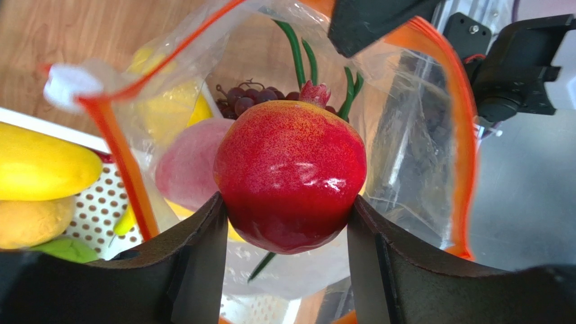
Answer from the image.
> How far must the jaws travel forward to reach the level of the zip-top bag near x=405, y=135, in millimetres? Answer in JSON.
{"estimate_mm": 202}
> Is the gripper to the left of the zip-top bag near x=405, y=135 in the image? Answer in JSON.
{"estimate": true}
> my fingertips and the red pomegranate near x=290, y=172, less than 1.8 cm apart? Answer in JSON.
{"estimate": false}
